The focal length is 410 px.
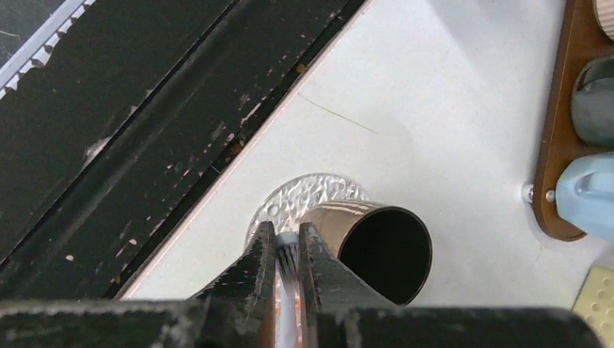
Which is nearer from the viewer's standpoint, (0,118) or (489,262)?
(0,118)

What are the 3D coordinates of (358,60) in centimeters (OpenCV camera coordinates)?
(4.0, -8.8, 31.9)

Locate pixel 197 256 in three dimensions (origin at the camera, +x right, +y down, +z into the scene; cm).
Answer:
(-7.8, 5.9, 28.5)

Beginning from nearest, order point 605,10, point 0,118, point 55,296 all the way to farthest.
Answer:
point 0,118 → point 55,296 → point 605,10

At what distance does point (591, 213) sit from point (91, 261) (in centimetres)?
38.8

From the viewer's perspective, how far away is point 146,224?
0.265 m

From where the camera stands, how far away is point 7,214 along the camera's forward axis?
0.752ft

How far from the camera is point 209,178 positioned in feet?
0.921

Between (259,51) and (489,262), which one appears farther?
(489,262)

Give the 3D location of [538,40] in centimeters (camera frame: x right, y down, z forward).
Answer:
(21.8, -12.6, 39.2)

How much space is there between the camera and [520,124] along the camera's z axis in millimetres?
395

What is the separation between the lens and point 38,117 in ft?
0.757

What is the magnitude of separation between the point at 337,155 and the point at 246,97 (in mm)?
85

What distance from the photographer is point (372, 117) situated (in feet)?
1.080

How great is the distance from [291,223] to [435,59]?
0.185 metres

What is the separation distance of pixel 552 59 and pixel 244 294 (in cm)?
42.9

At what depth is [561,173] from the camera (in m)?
0.380

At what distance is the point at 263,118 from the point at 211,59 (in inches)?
2.12

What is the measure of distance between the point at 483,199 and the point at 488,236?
38mm

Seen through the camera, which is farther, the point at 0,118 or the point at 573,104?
the point at 573,104

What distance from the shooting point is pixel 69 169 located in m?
0.240

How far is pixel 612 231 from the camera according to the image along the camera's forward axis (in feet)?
1.103

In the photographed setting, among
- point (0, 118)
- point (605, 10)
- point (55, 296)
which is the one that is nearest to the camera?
point (0, 118)
